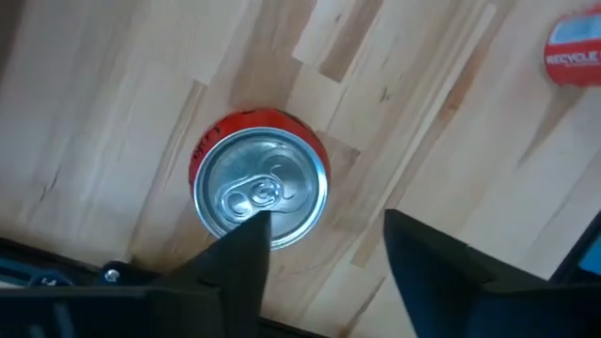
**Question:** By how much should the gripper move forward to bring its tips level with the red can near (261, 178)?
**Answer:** Around 1.8 cm

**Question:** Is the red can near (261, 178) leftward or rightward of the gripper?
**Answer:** Left

